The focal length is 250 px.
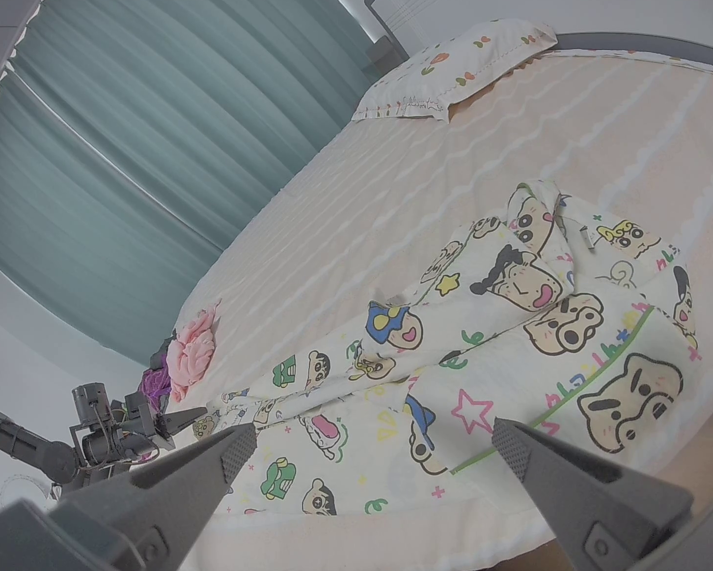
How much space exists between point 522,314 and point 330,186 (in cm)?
63.4

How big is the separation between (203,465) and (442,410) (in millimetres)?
121

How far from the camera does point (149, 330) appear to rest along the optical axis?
6.125ft

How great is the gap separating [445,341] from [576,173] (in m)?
0.221

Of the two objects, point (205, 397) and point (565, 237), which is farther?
point (205, 397)

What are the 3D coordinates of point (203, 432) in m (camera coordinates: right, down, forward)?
(-0.259, 0.239, 0.347)

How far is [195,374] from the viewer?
523 millimetres

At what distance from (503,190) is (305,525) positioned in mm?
387

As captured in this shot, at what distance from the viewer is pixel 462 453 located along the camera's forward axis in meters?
0.114

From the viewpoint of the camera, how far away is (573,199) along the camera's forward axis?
176 mm

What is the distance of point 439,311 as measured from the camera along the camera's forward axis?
16.5cm

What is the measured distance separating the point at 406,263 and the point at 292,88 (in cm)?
156.2

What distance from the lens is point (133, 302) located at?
5.543 ft

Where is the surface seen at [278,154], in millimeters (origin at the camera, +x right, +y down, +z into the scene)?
(-490, -818, 1460)

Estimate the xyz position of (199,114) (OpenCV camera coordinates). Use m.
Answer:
(-0.929, -1.012, 1.199)

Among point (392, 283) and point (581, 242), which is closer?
point (581, 242)

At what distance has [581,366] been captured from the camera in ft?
0.320

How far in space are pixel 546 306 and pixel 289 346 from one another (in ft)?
1.033

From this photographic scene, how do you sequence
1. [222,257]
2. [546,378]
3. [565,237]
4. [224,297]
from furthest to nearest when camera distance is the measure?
1. [222,257]
2. [224,297]
3. [565,237]
4. [546,378]

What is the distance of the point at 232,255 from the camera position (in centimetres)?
114.7

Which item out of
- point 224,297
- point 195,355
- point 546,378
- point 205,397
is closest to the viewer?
point 546,378

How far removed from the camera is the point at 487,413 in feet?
0.368

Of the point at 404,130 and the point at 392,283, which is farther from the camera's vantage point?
the point at 404,130
